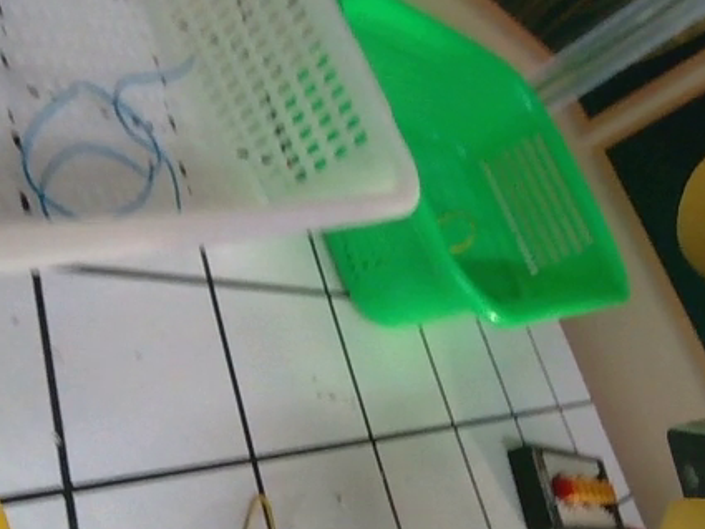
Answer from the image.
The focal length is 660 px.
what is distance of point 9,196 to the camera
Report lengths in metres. About 0.286 metres from the camera.
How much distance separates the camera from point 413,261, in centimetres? Depth: 39.9 centimetres.
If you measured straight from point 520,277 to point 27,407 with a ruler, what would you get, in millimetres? I get 532 millimetres.
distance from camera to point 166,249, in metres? 0.208 metres or so.
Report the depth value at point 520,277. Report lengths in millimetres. 688 millimetres.
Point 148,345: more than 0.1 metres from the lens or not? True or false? True
